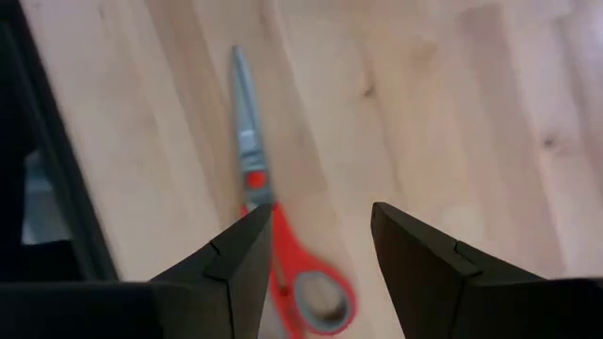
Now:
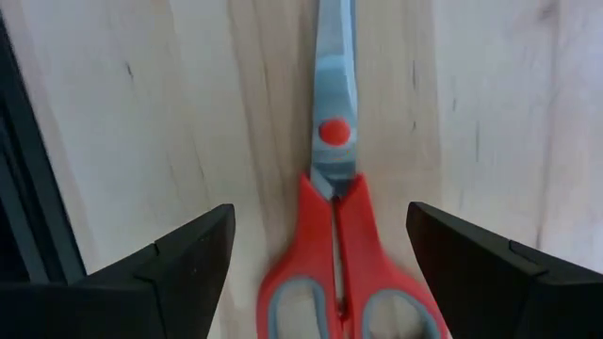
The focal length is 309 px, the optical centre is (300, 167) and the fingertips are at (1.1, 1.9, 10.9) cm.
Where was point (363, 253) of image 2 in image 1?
[285, 247]
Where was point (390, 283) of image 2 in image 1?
[310, 267]
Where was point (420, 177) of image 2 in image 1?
[316, 197]
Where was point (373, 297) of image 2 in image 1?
[299, 277]
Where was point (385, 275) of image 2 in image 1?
[304, 261]
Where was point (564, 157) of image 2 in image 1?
[406, 175]
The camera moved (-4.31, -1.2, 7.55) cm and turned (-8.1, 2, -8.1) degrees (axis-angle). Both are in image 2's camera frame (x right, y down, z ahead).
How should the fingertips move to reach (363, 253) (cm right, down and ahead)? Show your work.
Match in image 1: (285, 247)
Lens distortion: small
With the camera's turn undone = (285, 247) rotated by (8.1, -2, 8.1) degrees = (267, 198)
Disparity in x = 267 − 363 = -96 px
Pixels from centre = 267 − 300 = -33 px
Depth = (focal length × move right − pixels from centre × move ahead) ÷ disparity = (309 × (-4.31) − (-33) × 7.55) ÷ (-96) = (-1331.79 − (-249.15)) ÷ (-96) = -1082.64 ÷ (-96) = 11.3 cm
Right of the camera = (x − centre x) × depth ÷ focal length = (363 − 300) × 11.3 ÷ 309 = 2.3 cm
Down from the camera = (y − centre y) × depth ÷ focal length = (253 − 167) × 11.3 ÷ 309 = 3.1 cm
From the fingertips = (right, down, depth) − fingertips = (2.3, 3.1, 11.3) − (1.1, 1.9, 10.9) = (1.2, 1.2, 0.4) cm
Between the fingers? maybe
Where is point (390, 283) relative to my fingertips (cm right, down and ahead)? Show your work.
Match in image 1: (310, 267)
Lens distortion: small
With the camera's turn undone = (310, 267) rotated by (8.1, -2, 8.1) degrees = (288, 220)
Disparity in x = 288 − 390 = -102 px
Pixels from centre = 288 − 300 = -12 px
Depth = (focal length × move right − pixels from centre × move ahead) ÷ disparity = (309 × (-4.31) − (-12) × 7.55) ÷ (-102) = (-1331.79 − (-90.6)) ÷ (-102) = -1241.19 ÷ (-102) = 12.2 cm
Right of the camera = (x − centre x) × depth ÷ focal length = (390 − 300) × 12.2 ÷ 309 = 3.6 cm
Down from the camera = (y − centre y) × depth ÷ focal length = (283 − 167) × 12.2 ÷ 309 = 4.6 cm
From the fingertips = (right, down, depth) − fingertips = (3.6, 4.6, 12.2) − (1.1, 1.9, 10.9) = (2.5, 2.7, 1.3) cm
Between the fingers? no
